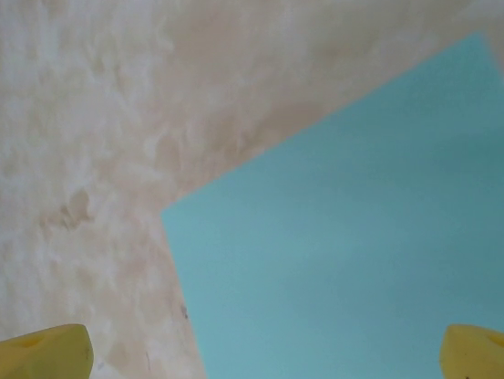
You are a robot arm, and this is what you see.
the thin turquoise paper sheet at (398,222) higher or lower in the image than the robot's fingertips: Higher.
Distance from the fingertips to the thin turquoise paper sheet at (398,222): 0.090 m.
